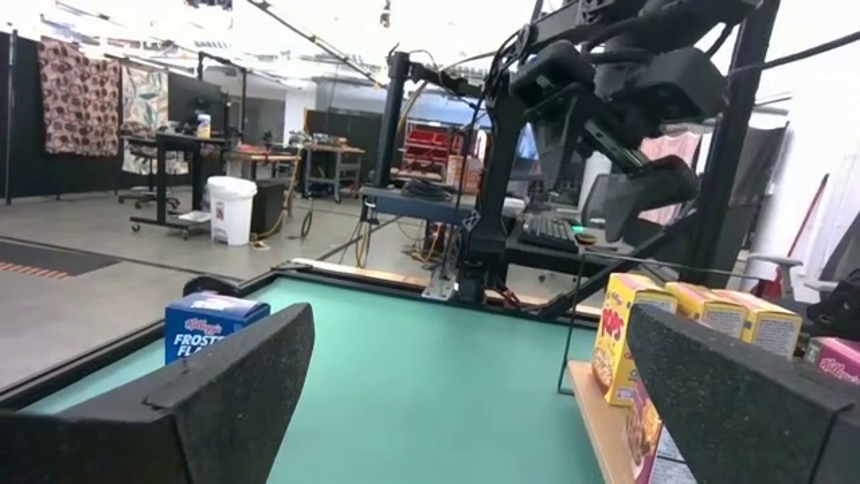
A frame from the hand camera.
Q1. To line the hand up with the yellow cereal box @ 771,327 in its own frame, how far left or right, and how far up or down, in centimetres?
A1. Right: 30.8 cm, then down: 15.5 cm.

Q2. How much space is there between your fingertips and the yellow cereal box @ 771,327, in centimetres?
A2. 43.2 cm.

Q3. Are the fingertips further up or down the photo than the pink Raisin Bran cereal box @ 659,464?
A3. Up.

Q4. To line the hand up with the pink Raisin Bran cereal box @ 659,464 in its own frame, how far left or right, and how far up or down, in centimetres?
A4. Right: 15.3 cm, then down: 20.0 cm.

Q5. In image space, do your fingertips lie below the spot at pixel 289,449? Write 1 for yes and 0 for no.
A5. 0.

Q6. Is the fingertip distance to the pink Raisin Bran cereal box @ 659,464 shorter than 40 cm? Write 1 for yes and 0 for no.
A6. 1

